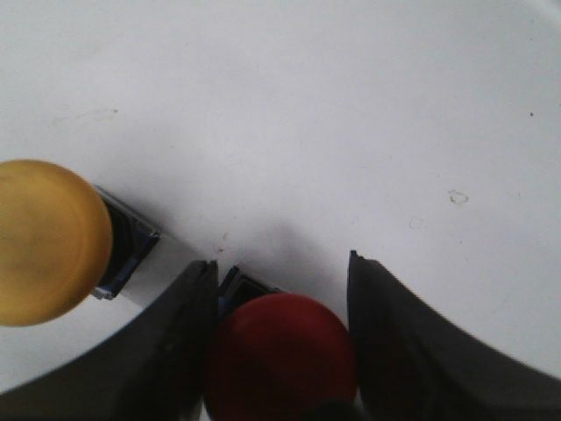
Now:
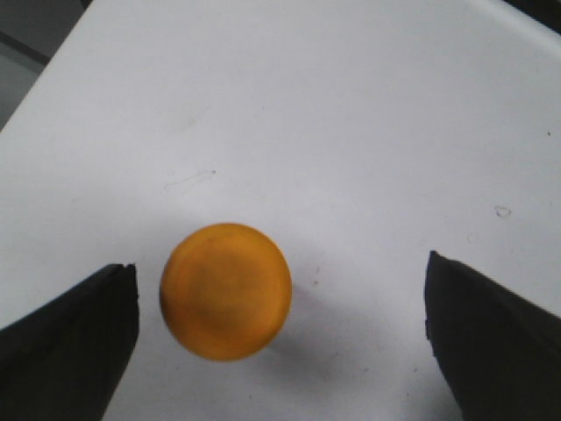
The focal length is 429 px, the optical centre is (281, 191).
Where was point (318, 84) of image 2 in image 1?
[258, 22]
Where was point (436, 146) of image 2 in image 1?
[389, 110]
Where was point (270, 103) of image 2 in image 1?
[196, 37]
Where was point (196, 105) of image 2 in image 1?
[106, 30]
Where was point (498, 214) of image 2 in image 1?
[451, 198]
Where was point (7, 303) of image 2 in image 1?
out of view
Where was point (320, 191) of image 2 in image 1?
[241, 148]
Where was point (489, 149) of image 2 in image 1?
[454, 122]
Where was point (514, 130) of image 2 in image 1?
[490, 102]
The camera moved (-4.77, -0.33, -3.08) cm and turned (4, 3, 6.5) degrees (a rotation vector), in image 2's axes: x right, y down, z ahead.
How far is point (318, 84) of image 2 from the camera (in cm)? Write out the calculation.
Match in image 1: (258, 22)
Lens distortion: small
Without the rotation = (258, 22) rotated by (-4, -3, -6.5) degrees = (219, 60)
Shift in x = 219 - 318 = -99 px
Pixels from centre = 219 - 281 = -62 px
Depth = (focal length * move right - pixels from centre * move ahead) / shift = (429 * (-4.77) - (-62) * (-3.08)) / (-99) = (-2046.33 - 190.96) / (-99) = -2237.29 / (-99) = 22.6 cm
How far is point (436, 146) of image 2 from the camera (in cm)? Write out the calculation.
Match in image 1: (389, 110)
Lens distortion: small
Without the rotation = (389, 110) rotated by (-4, -3, -6.5) degrees = (356, 131)
Shift in x = 356 - 436 = -80 px
Pixels from centre = 356 - 281 = 75 px
Depth = (focal length * move right - pixels from centre * move ahead) / shift = (429 * (-4.77) - 75 * (-3.08)) / (-80) = (-2046.33 - (-231)) / (-80) = -1815.33 / (-80) = 22.7 cm
